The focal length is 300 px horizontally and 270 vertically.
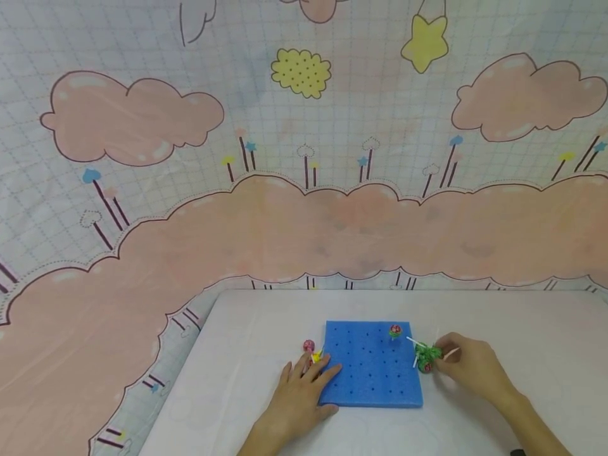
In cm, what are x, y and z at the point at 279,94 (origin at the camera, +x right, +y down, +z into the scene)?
(-3.9, -23.9, 49.7)

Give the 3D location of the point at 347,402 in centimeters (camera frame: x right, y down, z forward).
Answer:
(7.9, 35.2, 54.8)

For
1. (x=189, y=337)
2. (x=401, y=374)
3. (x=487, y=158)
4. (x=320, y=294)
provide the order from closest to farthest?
(x=487, y=158) → (x=401, y=374) → (x=189, y=337) → (x=320, y=294)

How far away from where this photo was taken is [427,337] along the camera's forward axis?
0.629 meters

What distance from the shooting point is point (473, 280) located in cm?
73.8

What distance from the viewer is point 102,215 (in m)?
0.496

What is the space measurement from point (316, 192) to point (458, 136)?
0.924ft

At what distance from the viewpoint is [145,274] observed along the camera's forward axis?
1.948 feet

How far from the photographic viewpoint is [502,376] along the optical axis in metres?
0.443

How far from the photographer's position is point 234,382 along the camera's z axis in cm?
63.0

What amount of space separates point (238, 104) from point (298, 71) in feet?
0.372

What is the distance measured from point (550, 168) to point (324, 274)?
1.796ft

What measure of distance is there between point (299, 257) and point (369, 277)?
19.3 cm

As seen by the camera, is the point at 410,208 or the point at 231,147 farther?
the point at 410,208

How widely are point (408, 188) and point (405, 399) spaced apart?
439 millimetres

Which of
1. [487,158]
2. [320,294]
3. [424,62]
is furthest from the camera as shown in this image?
[320,294]

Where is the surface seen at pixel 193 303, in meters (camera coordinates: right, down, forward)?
(-0.261, 0.199, 0.752)

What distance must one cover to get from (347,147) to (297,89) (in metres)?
0.131

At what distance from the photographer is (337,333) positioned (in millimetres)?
684

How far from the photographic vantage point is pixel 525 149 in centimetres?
49.4

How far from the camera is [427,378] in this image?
1.908ft

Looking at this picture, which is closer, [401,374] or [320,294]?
[401,374]

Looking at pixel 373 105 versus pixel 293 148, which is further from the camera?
pixel 293 148
